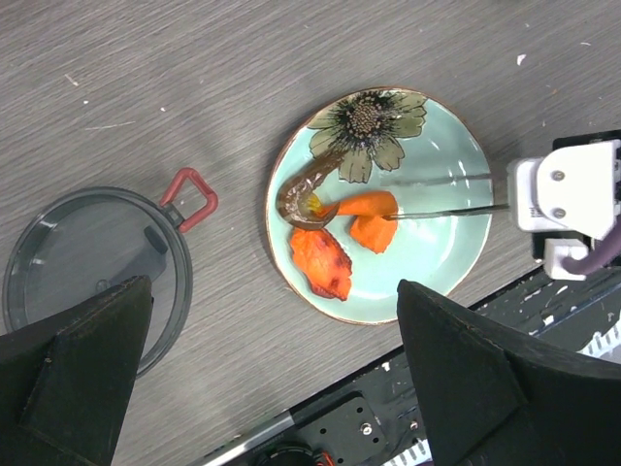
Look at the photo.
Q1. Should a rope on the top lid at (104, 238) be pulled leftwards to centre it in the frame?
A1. No

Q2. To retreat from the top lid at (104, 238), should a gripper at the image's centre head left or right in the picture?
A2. Right

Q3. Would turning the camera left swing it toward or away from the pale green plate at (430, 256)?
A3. Away from

